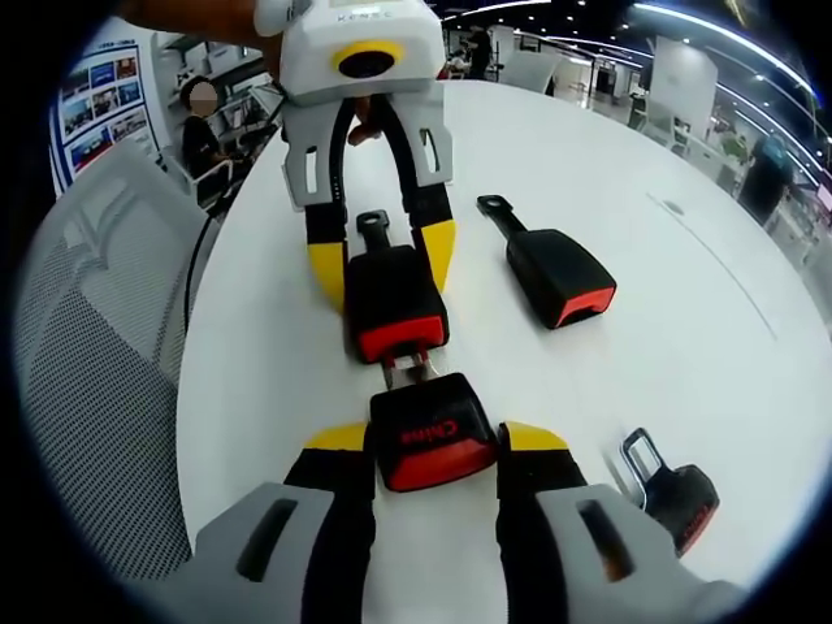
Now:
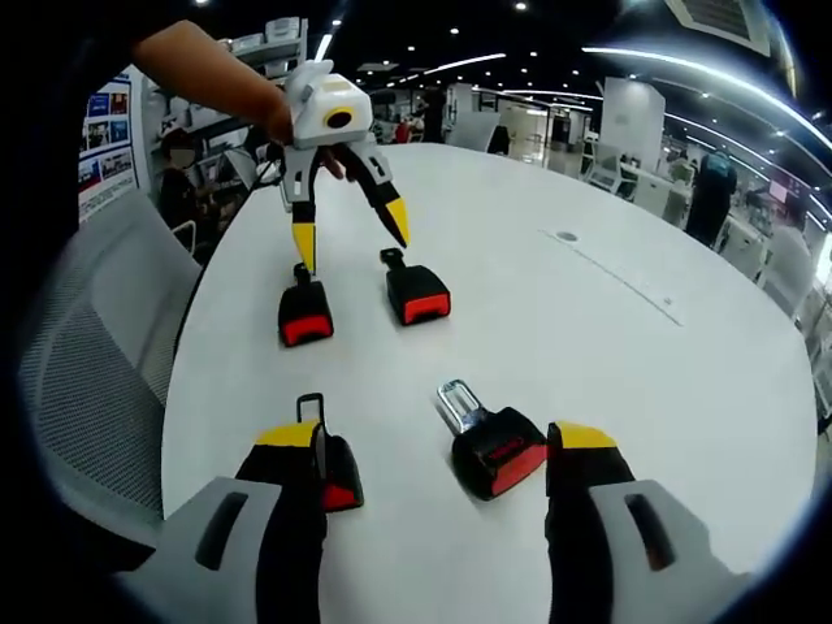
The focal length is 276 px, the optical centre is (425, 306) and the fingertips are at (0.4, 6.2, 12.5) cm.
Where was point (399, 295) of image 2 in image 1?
[544, 281]
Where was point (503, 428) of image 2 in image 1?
[688, 495]
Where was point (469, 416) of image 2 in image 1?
[653, 480]
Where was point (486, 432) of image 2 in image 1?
[669, 500]
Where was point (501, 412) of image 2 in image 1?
[684, 472]
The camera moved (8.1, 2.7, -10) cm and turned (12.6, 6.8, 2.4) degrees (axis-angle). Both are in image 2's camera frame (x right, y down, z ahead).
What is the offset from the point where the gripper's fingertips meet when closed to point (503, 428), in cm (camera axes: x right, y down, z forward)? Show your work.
Same point in image 1: (688, 495)
Lens distortion: too large to triangulate
Depth by eye ≈ 15.4 cm
Right of the camera ≈ 4.9 cm
Down from the camera ≈ 7.6 cm
From the fingertips = (right, down, depth) - fingertips = (4.9, 7.6, 15.4) - (0.4, 6.2, 12.5) = (4.5, 1.4, 2.9) cm
Would closing now pinch that exact spot? no
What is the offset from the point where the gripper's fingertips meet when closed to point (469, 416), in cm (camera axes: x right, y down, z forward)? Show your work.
Same point in image 1: (653, 480)
Lens distortion: too large to triangulate
Depth by eye ≈ 18.0 cm
Right of the camera ≈ 3.1 cm
Down from the camera ≈ 7.7 cm
From the fingertips = (right, down, depth) - fingertips = (3.1, 7.7, 18.0) - (0.4, 6.2, 12.5) = (2.7, 1.5, 5.5) cm
Would closing now pinch that exact spot? no
